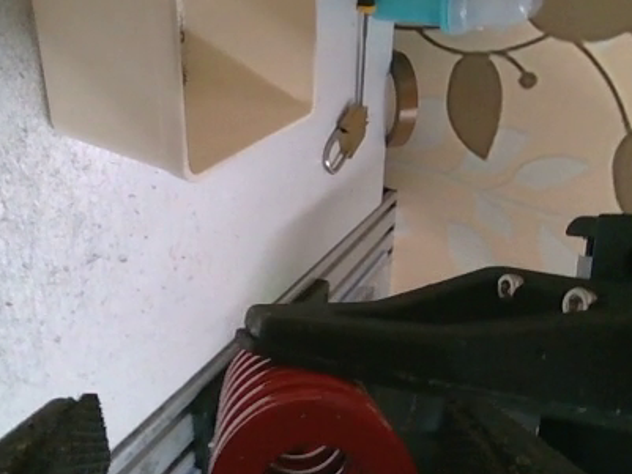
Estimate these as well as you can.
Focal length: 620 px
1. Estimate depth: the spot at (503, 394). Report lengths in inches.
4.1in
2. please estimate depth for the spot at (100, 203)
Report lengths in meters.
0.278m
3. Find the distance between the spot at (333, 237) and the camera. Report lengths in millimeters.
578mm
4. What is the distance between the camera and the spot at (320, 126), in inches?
19.5in
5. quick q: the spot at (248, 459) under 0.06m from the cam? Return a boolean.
false
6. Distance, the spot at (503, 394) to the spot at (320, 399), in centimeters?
3.3cm
